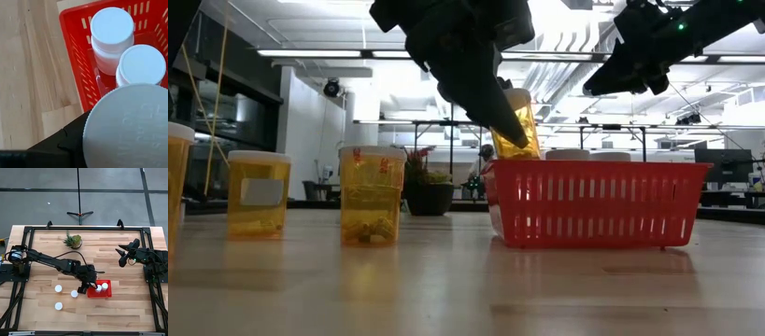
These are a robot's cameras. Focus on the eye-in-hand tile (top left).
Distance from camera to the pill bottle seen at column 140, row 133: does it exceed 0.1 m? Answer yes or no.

No

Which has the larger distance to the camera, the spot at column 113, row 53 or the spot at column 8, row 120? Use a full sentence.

In this photo, of the spot at column 113, row 53 and the spot at column 8, row 120, the more distant one is the spot at column 8, row 120.

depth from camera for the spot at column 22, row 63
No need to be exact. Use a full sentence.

The spot at column 22, row 63 is at a depth of 0.23 m.

